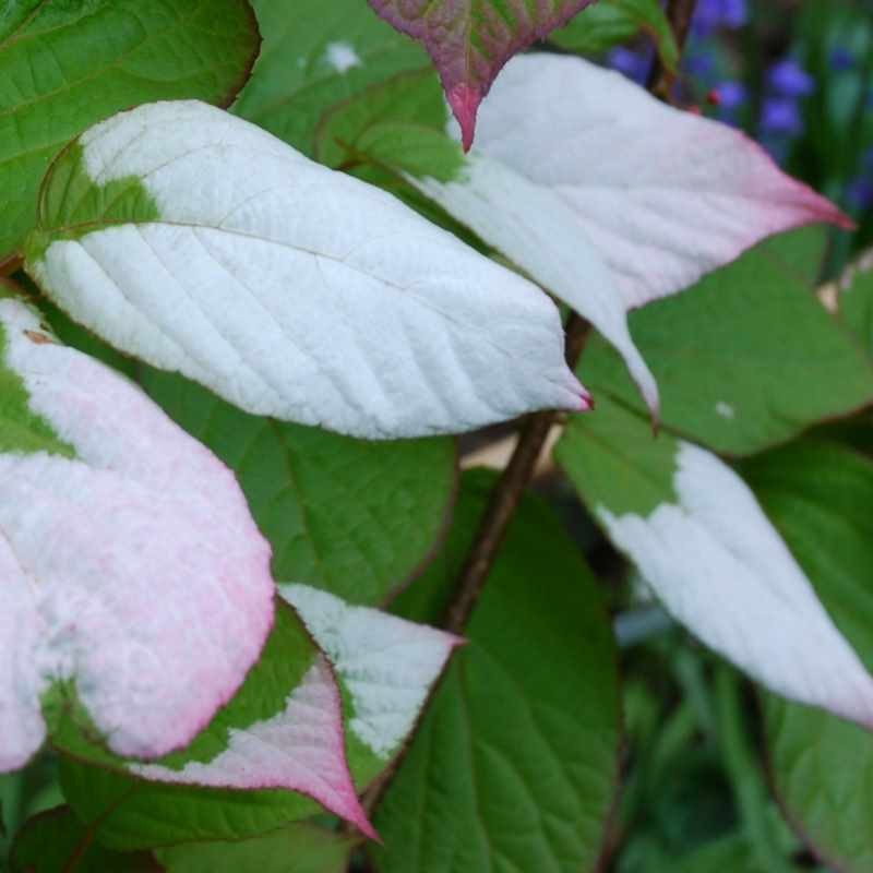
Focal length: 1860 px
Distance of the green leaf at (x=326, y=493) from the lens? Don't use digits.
thirty-six centimetres
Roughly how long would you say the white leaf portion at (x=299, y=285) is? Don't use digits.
eight centimetres
